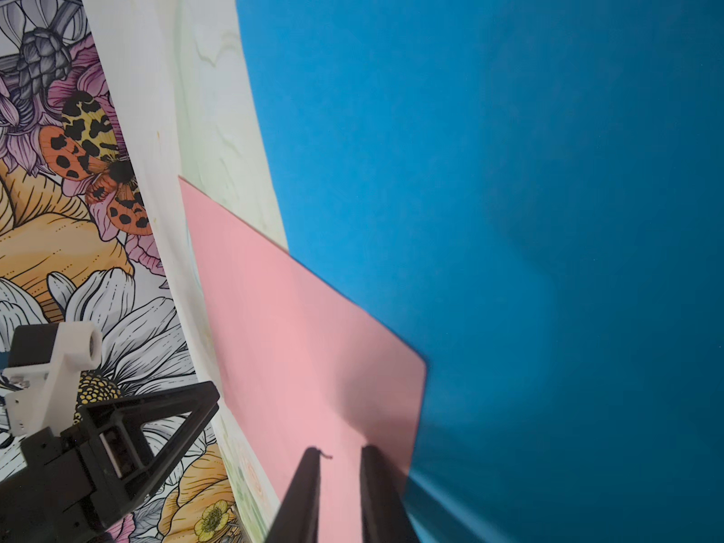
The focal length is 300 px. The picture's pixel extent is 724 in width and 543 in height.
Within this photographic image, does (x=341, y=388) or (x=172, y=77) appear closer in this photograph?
(x=341, y=388)

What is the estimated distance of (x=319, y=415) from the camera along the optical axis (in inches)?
4.78

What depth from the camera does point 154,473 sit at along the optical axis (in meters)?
0.19

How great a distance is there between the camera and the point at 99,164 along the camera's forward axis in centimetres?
34.3

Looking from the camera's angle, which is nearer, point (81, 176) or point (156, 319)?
point (81, 176)

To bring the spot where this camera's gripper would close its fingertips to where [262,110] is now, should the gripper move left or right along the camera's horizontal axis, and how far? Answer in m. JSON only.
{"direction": "left", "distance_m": 0.022}

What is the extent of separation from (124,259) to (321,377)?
0.40 metres

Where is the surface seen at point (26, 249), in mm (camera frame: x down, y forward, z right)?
(-23, 312, -372)

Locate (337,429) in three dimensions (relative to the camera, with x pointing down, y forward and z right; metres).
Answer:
(0.055, 0.112, -0.010)

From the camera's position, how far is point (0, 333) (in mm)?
305

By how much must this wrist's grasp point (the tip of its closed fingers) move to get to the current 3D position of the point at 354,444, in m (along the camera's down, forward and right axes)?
(0.002, 0.010, 0.003)

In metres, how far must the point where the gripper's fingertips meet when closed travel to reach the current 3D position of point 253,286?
0.07

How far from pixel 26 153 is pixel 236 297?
34.6cm

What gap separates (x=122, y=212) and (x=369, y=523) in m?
0.44

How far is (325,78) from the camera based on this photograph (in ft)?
0.20

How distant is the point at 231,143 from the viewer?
0.10 meters

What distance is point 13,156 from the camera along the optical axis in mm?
296

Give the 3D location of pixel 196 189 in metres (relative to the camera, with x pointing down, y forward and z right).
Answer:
(-0.041, 0.161, -0.091)

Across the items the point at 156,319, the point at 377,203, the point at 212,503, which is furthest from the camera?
the point at 212,503

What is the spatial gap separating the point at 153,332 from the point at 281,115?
43.9 cm

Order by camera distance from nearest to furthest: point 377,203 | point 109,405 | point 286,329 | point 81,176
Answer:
point 377,203, point 286,329, point 109,405, point 81,176

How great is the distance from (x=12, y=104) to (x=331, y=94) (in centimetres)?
43.9

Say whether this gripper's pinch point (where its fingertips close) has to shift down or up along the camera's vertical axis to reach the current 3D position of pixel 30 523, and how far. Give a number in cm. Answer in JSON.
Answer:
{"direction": "down", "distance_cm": 8.2}

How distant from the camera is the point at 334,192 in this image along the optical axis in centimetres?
7.0

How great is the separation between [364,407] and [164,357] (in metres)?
0.44

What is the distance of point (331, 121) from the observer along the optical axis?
0.208ft

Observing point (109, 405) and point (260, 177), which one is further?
point (109, 405)
